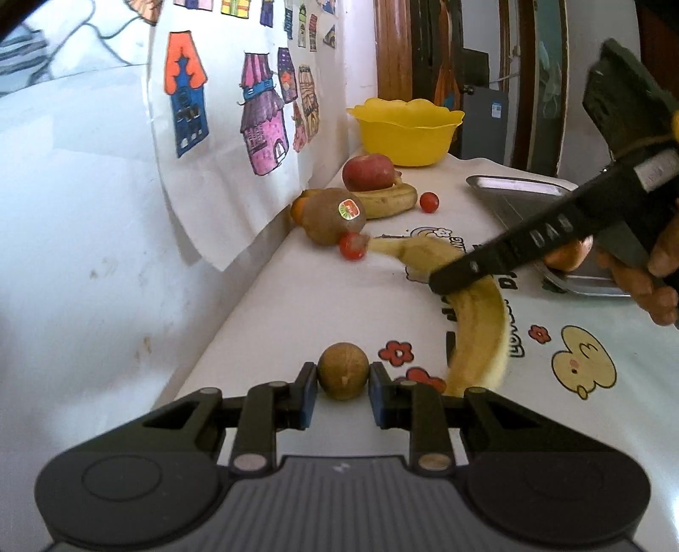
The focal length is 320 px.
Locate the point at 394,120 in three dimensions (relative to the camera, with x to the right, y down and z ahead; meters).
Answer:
(0.110, -0.368, 0.591)

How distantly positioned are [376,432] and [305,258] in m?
0.18

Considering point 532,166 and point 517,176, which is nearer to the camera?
point 517,176

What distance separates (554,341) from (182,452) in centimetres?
23.0

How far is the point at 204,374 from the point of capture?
6.93 inches

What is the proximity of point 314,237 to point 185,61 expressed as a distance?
0.625 feet

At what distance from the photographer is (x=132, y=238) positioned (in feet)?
0.42

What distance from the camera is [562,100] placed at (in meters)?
1.20

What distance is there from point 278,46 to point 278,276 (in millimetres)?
223

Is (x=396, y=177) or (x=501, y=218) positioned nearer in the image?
(x=501, y=218)

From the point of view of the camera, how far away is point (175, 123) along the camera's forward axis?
14.2 cm

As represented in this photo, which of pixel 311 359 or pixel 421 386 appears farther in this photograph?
pixel 311 359

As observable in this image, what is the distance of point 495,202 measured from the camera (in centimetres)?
39.7

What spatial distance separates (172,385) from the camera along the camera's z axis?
0.539 ft

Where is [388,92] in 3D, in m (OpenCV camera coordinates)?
(0.099, -0.436, 0.579)

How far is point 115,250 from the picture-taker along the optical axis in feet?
0.39

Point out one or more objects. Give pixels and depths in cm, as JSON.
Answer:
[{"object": "yellow bowl", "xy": [405, 132], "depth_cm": 46.2}, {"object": "printed white tablecloth", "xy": [297, 306], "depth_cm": 23.0}, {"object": "red apple", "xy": [369, 173], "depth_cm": 37.9}, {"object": "small round brown fruit", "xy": [342, 371], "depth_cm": 14.6}, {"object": "stickered kiwi", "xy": [331, 217], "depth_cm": 27.4}, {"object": "metal tray", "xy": [521, 191], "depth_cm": 44.1}]

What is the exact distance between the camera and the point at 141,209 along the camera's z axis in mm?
133
